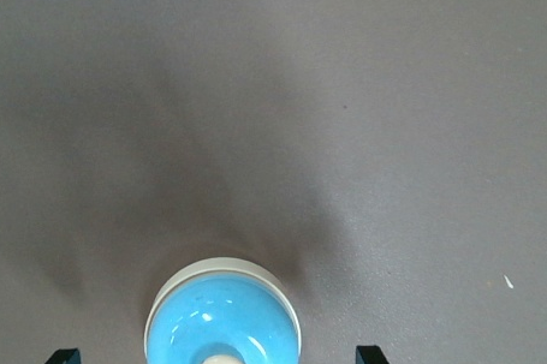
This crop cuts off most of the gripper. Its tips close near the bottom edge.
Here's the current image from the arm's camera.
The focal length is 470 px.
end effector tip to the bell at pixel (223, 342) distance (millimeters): 8
